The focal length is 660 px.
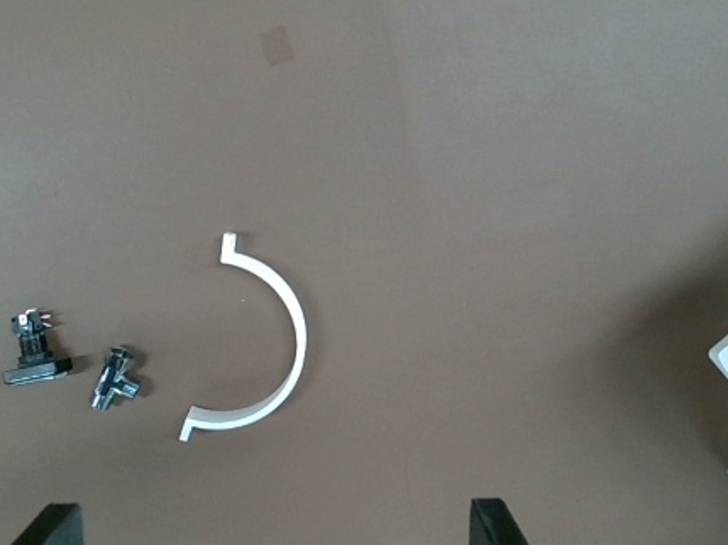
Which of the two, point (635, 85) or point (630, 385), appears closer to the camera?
point (635, 85)

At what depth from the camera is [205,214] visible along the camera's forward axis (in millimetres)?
575

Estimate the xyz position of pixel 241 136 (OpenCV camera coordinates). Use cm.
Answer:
(-10.8, -11.9, 56.6)

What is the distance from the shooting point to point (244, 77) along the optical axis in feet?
1.834

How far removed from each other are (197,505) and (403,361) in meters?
0.240

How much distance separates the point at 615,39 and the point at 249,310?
394mm

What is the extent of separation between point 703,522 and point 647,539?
0.178ft

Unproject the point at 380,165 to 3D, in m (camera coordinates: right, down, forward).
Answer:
(0.013, -0.094, 0.576)

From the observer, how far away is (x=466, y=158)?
22.79 inches

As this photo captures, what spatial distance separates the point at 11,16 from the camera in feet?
1.777

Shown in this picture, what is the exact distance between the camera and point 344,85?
1.851 ft

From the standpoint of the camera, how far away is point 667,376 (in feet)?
2.023

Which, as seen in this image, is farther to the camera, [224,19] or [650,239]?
[650,239]

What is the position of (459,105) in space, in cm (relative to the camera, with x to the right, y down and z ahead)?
(8.2, -14.4, 57.2)

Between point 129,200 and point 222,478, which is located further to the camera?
point 222,478

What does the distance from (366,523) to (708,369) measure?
346 mm

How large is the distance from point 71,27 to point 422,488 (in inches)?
20.48

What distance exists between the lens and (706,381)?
619 mm

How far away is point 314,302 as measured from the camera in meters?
0.591

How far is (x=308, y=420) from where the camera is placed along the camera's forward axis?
608 millimetres

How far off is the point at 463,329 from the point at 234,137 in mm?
266
